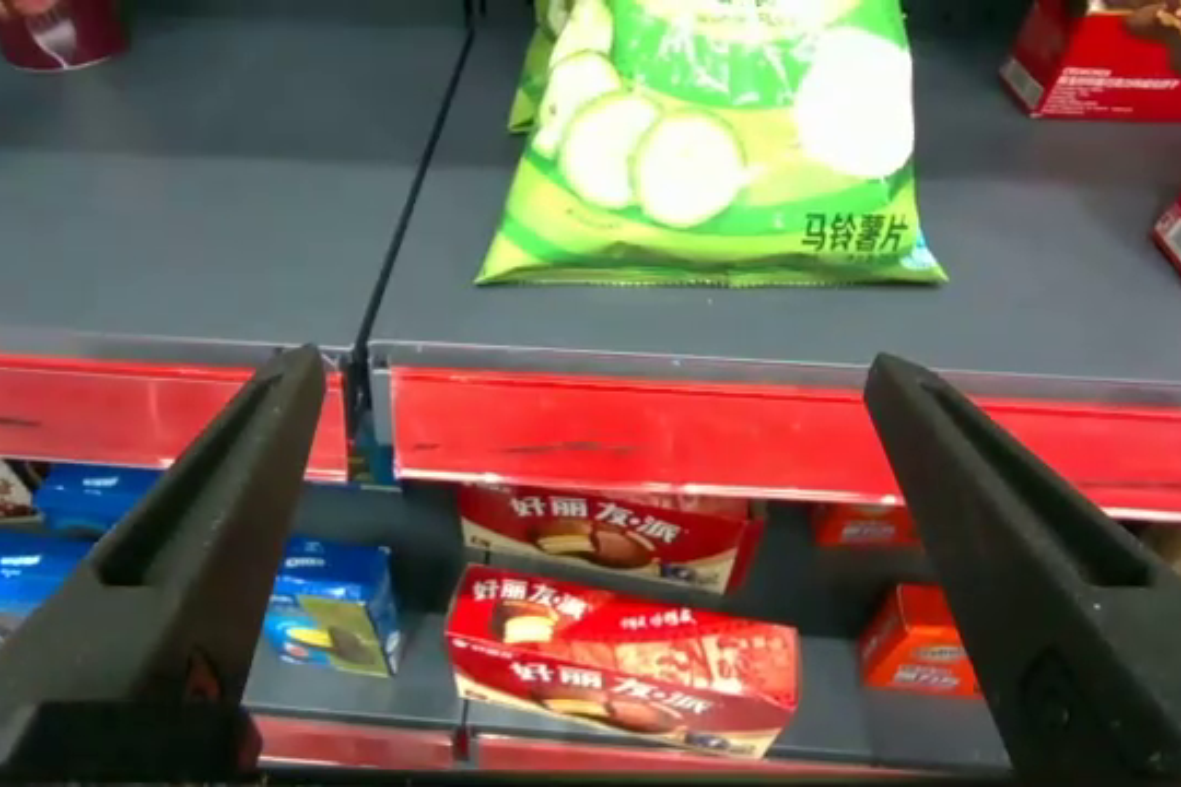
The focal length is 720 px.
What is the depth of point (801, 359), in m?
0.249
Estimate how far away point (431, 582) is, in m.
0.645
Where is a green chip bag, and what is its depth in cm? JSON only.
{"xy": [705, 143], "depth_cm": 24.2}
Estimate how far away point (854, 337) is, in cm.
25.7
